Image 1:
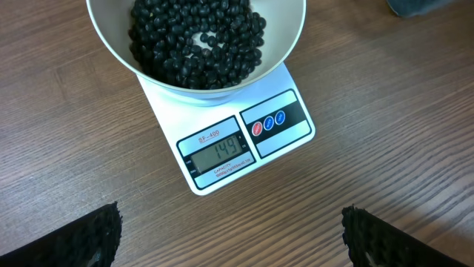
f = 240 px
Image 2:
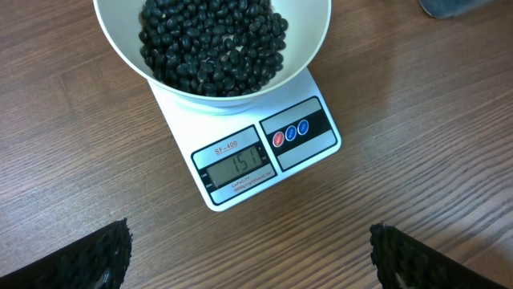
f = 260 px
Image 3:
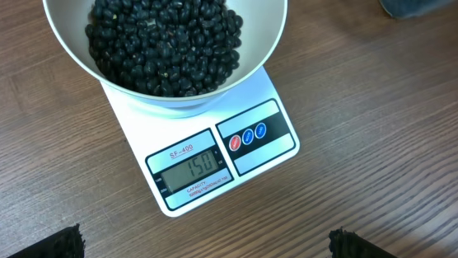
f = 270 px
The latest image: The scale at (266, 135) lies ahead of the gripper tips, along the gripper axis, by 6.9 in.
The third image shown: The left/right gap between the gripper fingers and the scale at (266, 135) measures 2.1 in right.
